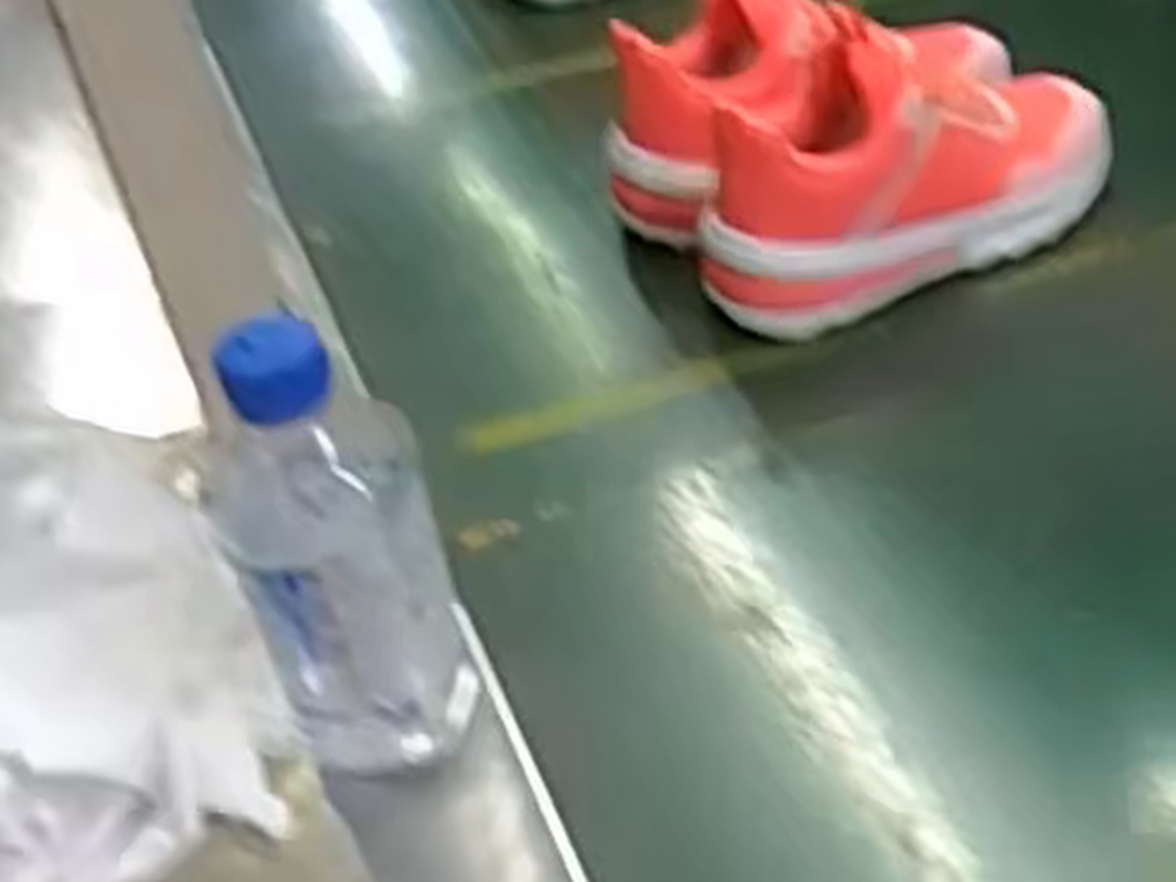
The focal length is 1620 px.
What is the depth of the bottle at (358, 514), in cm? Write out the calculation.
Endpoints: (265, 313), (393, 772)
True size ≈ 15.5 cm
Size in pixels = √((393 - 265)² + (772 - 313)²) = 477 px
Depth = focal length · true size / size in pixels = 1620 · 15.5 / 477 = 52.6 cm
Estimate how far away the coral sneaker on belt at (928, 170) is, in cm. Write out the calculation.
Endpoints: (714, 170), (1109, 170)
True size ≈ 19.5 cm
Size in pixels = 1109 - 714 = 395 px
Depth = focal length · true size / size in pixels = 1620 · 19.5 / 395 = 80.0 cm
